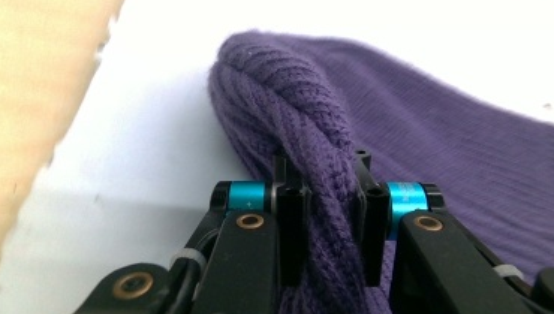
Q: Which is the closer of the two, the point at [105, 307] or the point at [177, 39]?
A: The point at [105, 307]
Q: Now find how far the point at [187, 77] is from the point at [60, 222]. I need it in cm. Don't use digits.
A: Nine centimetres
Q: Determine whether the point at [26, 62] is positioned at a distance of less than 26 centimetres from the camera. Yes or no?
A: Yes
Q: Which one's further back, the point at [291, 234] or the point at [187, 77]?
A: The point at [187, 77]
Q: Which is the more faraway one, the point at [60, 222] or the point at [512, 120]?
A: The point at [512, 120]
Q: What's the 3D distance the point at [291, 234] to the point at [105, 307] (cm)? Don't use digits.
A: Four centimetres
